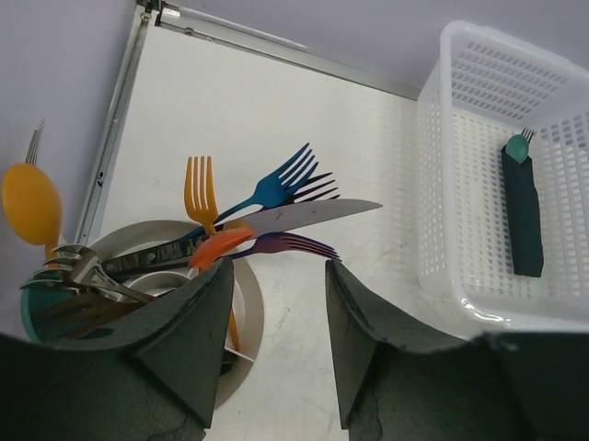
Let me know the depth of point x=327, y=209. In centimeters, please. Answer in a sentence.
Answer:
The estimated depth of point x=327, y=209 from the camera is 23.5 centimeters.
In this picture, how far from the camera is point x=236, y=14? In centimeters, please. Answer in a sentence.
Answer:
The estimated depth of point x=236, y=14 from the camera is 44.5 centimeters.
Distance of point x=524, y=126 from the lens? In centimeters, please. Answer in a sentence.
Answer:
Seen from the camera, point x=524, y=126 lies at a depth of 54.3 centimeters.
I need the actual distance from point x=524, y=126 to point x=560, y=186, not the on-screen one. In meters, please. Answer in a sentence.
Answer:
The distance from point x=524, y=126 to point x=560, y=186 is 0.111 meters.
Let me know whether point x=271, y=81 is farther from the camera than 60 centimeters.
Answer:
no
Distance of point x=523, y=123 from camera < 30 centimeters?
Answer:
no
